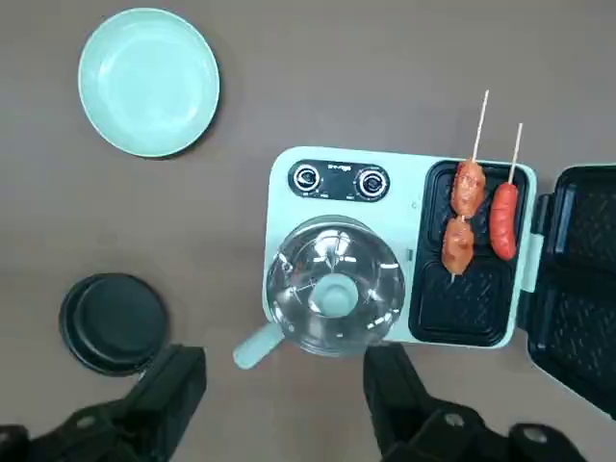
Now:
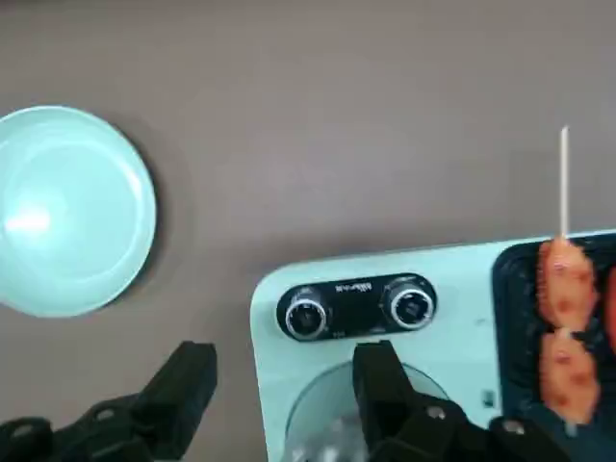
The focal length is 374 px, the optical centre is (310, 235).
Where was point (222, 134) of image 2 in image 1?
[273, 54]
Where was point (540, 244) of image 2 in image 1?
[459, 162]
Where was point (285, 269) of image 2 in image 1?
[299, 148]
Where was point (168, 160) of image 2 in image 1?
[232, 65]
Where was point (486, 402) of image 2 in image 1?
[408, 257]
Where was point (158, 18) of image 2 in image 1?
out of view
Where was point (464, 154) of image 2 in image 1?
[430, 102]
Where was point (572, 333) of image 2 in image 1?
[466, 219]
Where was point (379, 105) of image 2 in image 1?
[382, 57]
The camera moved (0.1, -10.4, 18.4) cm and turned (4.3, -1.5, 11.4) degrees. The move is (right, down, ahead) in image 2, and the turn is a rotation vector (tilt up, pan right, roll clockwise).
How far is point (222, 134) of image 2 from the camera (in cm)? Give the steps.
In image 1: (273, 54)
Lens distortion: small
Corrected for the turn = (273, 54) rotated by (-4.3, 1.5, -11.4) degrees = (253, 97)
Shift in y = 97 − 134 = -37 px
Pixels from centre = 97 − 235 = -138 px
Depth = (focal length × move down − pixels from centre × move ahead) ÷ shift = (374 × (-10.4) − (-138) × 18.4) ÷ (-37) = (-3889.6 − (-2539.2)) ÷ (-37) = -1350.4 ÷ (-37) = 36.5 cm
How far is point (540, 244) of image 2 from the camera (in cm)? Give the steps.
In image 1: (459, 162)
Lens distortion: small
Corrected for the turn = (459, 162) rotated by (-4.3, 1.5, -11.4) degrees = (454, 161)
Shift in x = 454 − 540 = -86 px
Pixels from centre = 454 − 310 = 144 px
Depth = (focal length × move right − pixels from centre × move ahead) ÷ shift = (374 × 0.1 − 144 × 18.4) ÷ (-86) = (37.4 − 2649.6) ÷ (-86) = -2612.2 ÷ (-86) = 30.4 cm
